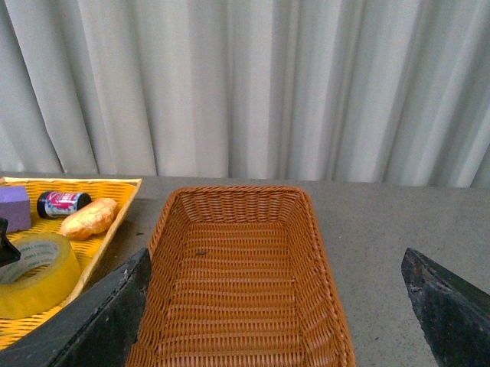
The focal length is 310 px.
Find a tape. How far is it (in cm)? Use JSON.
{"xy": [26, 297], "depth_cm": 36.7}
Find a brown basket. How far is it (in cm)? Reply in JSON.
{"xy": [242, 292], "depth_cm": 41.2}
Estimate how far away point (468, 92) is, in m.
0.61
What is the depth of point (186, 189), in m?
0.54
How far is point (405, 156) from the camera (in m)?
0.70
